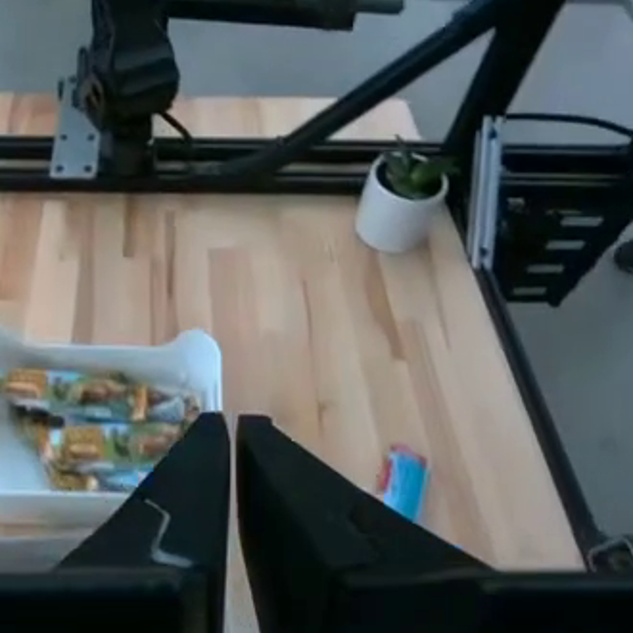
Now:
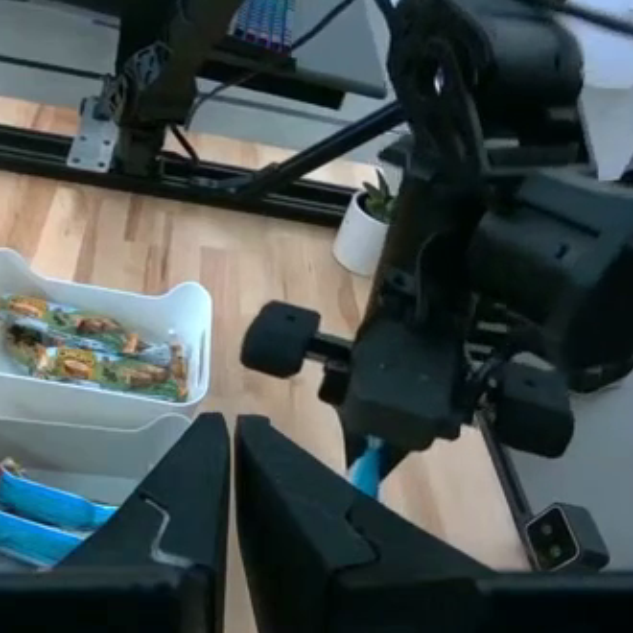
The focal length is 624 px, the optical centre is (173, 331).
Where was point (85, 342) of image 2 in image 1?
[91, 412]
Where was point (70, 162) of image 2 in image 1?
[53, 171]
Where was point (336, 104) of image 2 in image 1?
[348, 27]
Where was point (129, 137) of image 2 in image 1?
[112, 136]
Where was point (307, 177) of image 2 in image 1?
[324, 140]
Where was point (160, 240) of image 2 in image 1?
[162, 248]
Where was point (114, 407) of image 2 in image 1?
hidden
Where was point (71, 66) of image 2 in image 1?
out of view
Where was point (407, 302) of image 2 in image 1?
moved
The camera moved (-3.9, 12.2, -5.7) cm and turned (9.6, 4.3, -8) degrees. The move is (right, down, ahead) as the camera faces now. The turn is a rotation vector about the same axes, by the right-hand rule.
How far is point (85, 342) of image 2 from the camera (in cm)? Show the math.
Match in image 1: (91, 412)
Lens distortion: small
Without the rotation = (91, 412) rotated by (-9.6, -4.3, 8) degrees = (20, 507)
Disparity in y = 507 - 342 = 165 px
Pixels from centre = 507 - 331 = 176 px
Depth = (focal length * move down - pixels from centre * move ahead) / disparity = (624 * 12.2 - 176 * (-5.7)) / 165 = (7612.8 - (-1003.2)) / 165 = 8616 / 165 = 52.2 cm
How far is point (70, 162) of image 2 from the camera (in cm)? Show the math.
Match in image 1: (53, 171)
Lens distortion: small
Without the rotation = (53, 171) rotated by (-9.6, -4.3, 8) degrees = (24, 259)
Disparity in y = 259 - 162 = 97 px
Pixels from centre = 259 - 331 = -72 px
Depth = (focal length * move down - pixels from centre * move ahead) / disparity = (624 * 12.2 - (-72) * (-5.7)) / 97 = (7612.8 - 410.4) / 97 = 7202.4 / 97 = 74.3 cm
